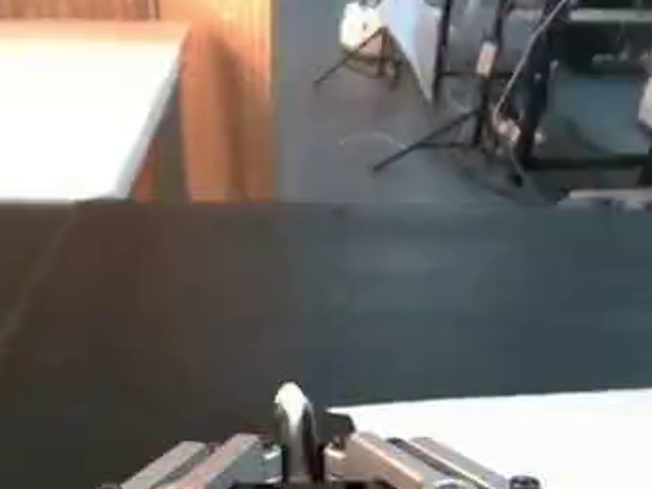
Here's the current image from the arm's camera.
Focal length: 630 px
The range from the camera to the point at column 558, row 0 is 81.2 inches.
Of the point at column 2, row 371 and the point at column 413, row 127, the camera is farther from the point at column 413, row 127.
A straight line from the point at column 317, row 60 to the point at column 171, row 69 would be 122.6 inches long.
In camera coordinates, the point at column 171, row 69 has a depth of 29.8 inches.
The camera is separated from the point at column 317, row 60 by 147.6 inches.
